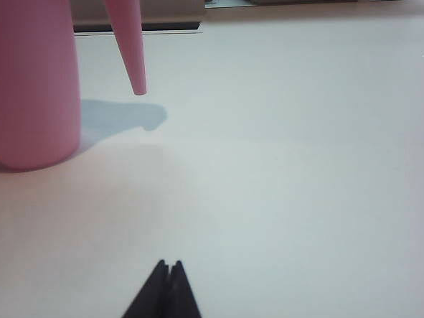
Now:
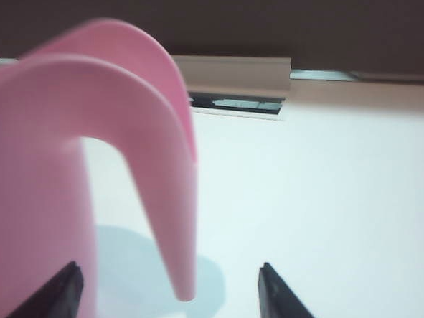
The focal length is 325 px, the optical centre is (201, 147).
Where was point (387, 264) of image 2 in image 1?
[265, 89]
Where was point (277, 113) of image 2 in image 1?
[196, 28]
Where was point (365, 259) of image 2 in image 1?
[252, 89]
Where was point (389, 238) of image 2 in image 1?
[267, 79]
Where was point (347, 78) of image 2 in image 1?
[248, 4]
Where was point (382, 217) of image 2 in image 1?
[264, 71]
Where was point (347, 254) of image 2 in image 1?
[241, 89]
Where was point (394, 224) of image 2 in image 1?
[271, 73]
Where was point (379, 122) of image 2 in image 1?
[268, 27]
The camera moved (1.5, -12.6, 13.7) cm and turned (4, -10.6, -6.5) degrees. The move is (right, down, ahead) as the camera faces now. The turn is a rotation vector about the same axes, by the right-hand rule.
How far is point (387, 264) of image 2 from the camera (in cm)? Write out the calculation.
Same point in image 1: (265, 89)
Lens distortion: small
Corrected for the turn = (265, 89) rotated by (-4, 10.6, 6.5) degrees = (335, 121)
Shift in y = 121 - 264 = -143 px
Pixels from centre = 121 - 147 = -26 px
Depth = (focal length * move down - pixels from centre * move ahead) / shift = (325 * (-12.6) - (-26) * 13.7) / (-143) = (-4095 - (-356.2)) / (-143) = -3738.8 / (-143) = 26.1 cm
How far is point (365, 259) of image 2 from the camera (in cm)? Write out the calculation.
Same point in image 1: (252, 89)
Lens distortion: small
Corrected for the turn = (252, 89) rotated by (-4, 10.6, 6.5) degrees = (321, 120)
Shift in y = 120 - 259 = -139 px
Pixels from centre = 120 - 147 = -27 px
Depth = (focal length * move down - pixels from centre * move ahead) / shift = (325 * (-12.6) - (-27) * 13.7) / (-139) = (-4095 - (-369.9)) / (-139) = -3725.1 / (-139) = 26.8 cm
